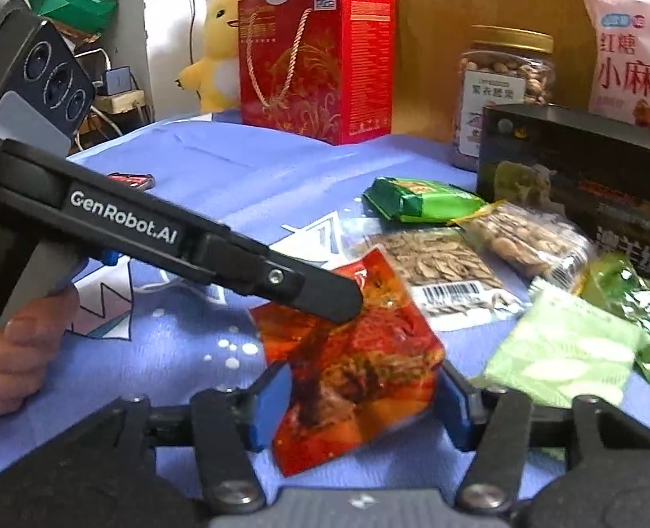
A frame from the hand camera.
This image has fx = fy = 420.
1. At which pixel can you see the red gift box, and how far away, in cm?
314,62, 46.2 centimetres
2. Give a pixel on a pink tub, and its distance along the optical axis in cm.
Not in this picture
3. Give me the range from the camera to pixel 618,9. Answer in cm.
26.7 centimetres
4. Of pixel 538,400 and pixel 120,330, is the latter farther from the camera? Reply YES or NO.
YES
